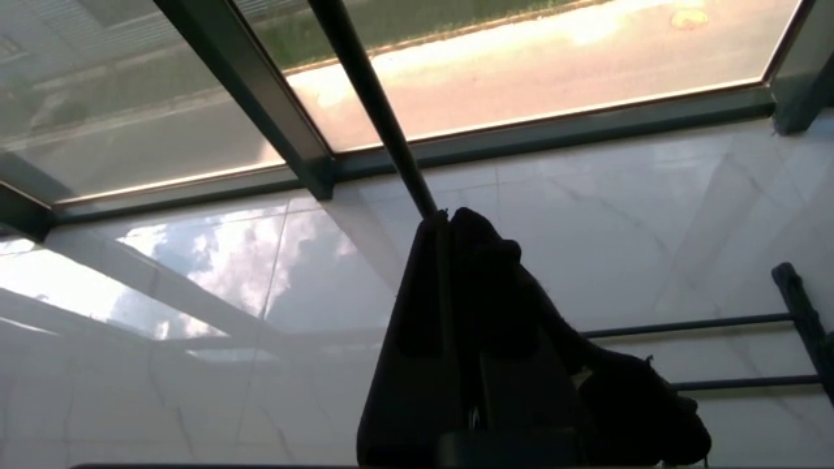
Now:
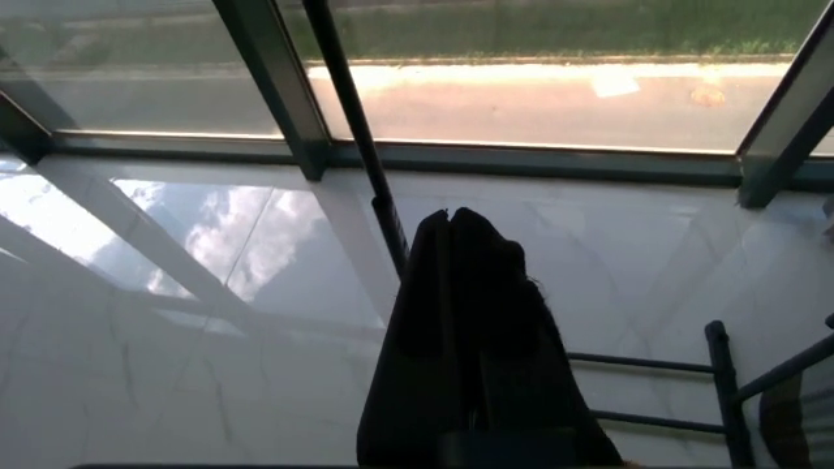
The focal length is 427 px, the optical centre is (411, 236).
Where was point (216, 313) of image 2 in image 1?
[258, 355]
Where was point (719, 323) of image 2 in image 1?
[788, 265]
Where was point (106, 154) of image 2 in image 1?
[109, 216]
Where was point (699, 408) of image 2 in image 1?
[786, 360]
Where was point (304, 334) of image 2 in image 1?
[352, 360]
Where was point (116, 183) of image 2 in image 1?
[127, 241]
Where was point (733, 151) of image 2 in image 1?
[759, 78]
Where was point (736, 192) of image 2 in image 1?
[771, 120]
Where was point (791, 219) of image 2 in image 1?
out of view
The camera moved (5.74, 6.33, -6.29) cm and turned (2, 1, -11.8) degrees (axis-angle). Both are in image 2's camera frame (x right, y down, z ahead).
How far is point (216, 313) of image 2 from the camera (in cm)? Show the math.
In image 1: (258, 355)
Lens distortion: small
Corrected for the turn = (258, 355) rotated by (-2, -1, 11.8) degrees = (225, 337)
Disparity in y = 337 - 313 = 24 px
Pixels from centre = 337 - 236 = 101 px
Depth = (focal length × move down - pixels from centre × move ahead) / disparity = (427 × 6.33 - 101 × (-6.29)) / 24 = (2702.91 - (-635.29)) / 24 = 3338.2 / 24 = 139.1 cm
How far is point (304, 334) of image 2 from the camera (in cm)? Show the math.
In image 1: (352, 360)
Lens distortion: small
Corrected for the turn = (352, 360) rotated by (-2, -1, 11.8) degrees = (318, 361)
Disparity in y = 361 - 334 = 27 px
Pixels from centre = 361 - 236 = 125 px
Depth = (focal length × move down - pixels from centre × move ahead) / disparity = (427 × 6.33 - 125 × (-6.29)) / 27 = (2702.91 - (-786.25)) / 27 = 3489.16 / 27 = 129.2 cm
